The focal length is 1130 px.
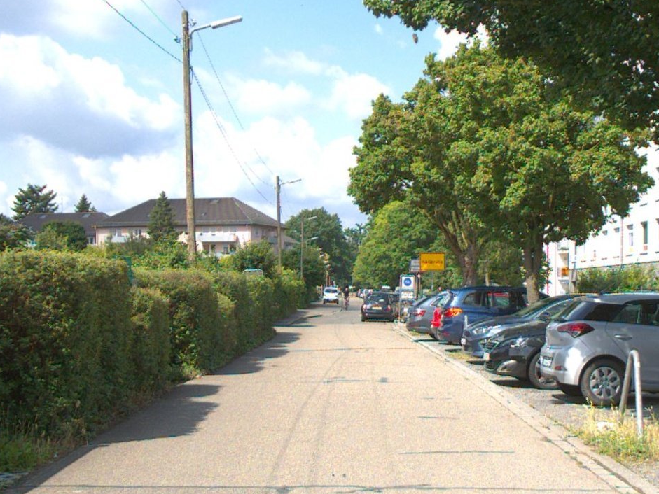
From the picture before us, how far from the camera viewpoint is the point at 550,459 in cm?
1024

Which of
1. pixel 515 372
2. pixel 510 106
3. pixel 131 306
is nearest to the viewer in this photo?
pixel 131 306

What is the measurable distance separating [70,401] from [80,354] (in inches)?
17.6

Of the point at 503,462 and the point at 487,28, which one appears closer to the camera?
the point at 503,462

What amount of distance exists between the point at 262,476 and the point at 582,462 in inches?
117

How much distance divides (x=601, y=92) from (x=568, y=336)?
4.34 meters

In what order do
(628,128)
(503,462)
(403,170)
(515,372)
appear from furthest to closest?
(403,170)
(515,372)
(628,128)
(503,462)

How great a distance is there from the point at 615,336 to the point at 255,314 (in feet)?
53.9

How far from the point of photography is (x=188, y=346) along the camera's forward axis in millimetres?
19621

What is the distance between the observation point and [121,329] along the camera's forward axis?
1294 cm

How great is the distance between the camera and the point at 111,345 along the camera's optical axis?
40.2ft

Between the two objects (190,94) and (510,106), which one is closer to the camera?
(510,106)

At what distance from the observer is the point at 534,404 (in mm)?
15189

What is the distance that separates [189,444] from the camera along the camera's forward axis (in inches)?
431

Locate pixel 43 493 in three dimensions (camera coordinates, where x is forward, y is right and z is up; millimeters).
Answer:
(8323, -2095, -1723)

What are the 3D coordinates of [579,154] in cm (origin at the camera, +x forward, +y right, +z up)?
(2417, 538, 188)

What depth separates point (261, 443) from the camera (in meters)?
11.1

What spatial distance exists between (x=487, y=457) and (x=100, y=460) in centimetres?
346

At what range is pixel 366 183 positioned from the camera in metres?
38.7

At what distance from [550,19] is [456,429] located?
4.56m

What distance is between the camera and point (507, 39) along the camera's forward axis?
45.1ft

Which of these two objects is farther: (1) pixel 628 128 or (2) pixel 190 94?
(2) pixel 190 94

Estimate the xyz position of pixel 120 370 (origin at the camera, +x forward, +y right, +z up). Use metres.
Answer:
(12.91, -2.37, -1.34)
